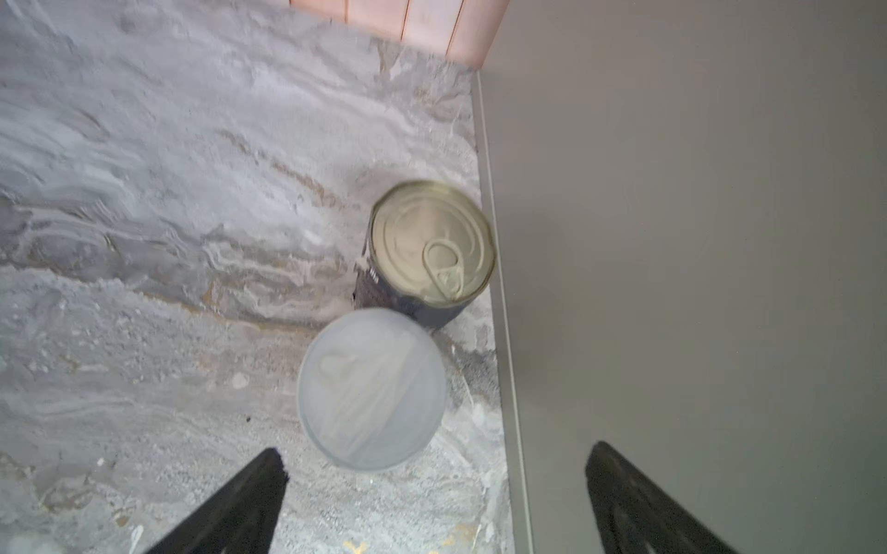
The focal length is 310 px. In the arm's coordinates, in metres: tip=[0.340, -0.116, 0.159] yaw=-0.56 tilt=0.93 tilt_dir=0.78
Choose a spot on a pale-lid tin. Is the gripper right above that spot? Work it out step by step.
Pale-lid tin: pixel (371, 388)
Spot straight below the gripper: (394, 456)
Error right in the picture ≈ -0.013 m
Error up in the picture ≈ 0.028 m
Picture right, in the arm's axes = (cos(yaw), sin(yaw)) = (cos(-0.56), sin(-0.56)) = (0.847, -0.531)
Picture up, in the arm's axes = (-sin(yaw), cos(yaw)) = (0.531, 0.847)
Move = error right × picture right + error up × picture up = -0.013 × (0.847, -0.531) + 0.028 × (0.531, 0.847) = (0.004, 0.031) m
Goal = tip + move = (0.340, -0.116) + (0.004, 0.031) = (0.344, -0.085) m
Distance to move = √(0.004² + 0.031²) = 0.031 m
Lined up (within 0.02 m)? 0.031 ≥ 0.02, so no
